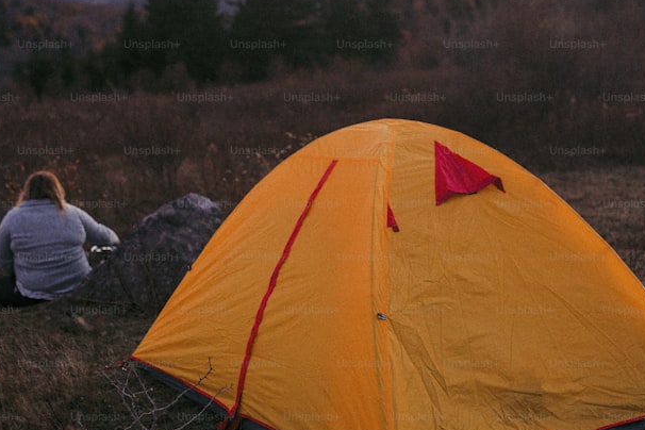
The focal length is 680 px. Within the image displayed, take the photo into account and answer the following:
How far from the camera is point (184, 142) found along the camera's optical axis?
36.8 ft

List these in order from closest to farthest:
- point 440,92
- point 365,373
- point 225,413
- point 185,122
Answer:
1. point 365,373
2. point 225,413
3. point 185,122
4. point 440,92

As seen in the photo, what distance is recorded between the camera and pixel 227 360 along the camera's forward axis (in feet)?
14.0

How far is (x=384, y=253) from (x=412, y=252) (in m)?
0.17

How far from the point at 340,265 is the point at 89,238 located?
11.6ft

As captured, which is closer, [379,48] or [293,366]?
[293,366]

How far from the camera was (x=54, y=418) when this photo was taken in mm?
4341

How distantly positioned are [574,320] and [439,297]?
86 centimetres

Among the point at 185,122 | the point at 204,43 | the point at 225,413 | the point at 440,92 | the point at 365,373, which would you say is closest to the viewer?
the point at 365,373

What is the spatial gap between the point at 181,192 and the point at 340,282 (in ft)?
20.6

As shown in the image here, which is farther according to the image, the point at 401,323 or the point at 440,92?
the point at 440,92

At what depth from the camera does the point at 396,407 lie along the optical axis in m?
3.37

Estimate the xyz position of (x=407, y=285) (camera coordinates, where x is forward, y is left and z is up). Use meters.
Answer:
(3.79, -0.48, -0.40)

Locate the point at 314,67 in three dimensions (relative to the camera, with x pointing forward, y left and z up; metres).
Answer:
(28.41, 0.30, 6.17)

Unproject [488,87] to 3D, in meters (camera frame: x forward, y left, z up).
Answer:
(13.50, -3.36, 2.57)

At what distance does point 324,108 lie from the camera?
54.9ft

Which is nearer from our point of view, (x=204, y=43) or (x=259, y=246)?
(x=259, y=246)

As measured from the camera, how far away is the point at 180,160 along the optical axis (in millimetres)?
10115

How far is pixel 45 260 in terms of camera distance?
644cm

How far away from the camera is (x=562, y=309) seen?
13.0 feet

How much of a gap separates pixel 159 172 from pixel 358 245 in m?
6.60

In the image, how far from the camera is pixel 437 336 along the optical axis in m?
3.69

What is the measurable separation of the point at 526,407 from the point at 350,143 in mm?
1981
